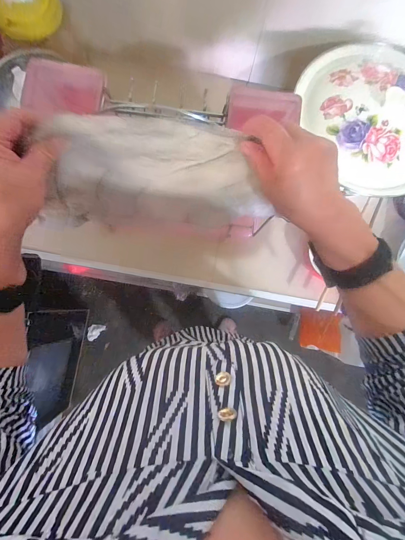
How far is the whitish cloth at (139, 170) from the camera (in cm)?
36.3
